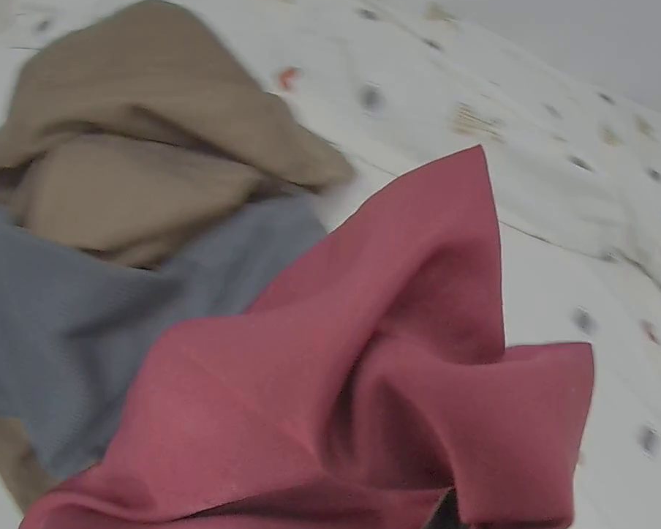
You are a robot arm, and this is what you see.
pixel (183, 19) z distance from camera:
34.3 cm
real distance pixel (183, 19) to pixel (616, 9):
88.7 cm
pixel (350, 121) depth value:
55.5 cm
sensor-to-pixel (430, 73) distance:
54.6 cm
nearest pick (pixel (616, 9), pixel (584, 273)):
pixel (584, 273)
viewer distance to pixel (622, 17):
62.1 cm
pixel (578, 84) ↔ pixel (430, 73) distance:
44.4 cm
